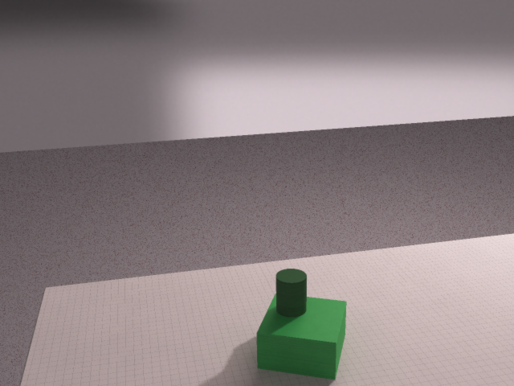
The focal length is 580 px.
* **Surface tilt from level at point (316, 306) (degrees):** 0 deg
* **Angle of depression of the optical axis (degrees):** 19 deg
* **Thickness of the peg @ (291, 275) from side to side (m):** 0.030m
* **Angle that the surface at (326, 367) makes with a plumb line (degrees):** 0 deg
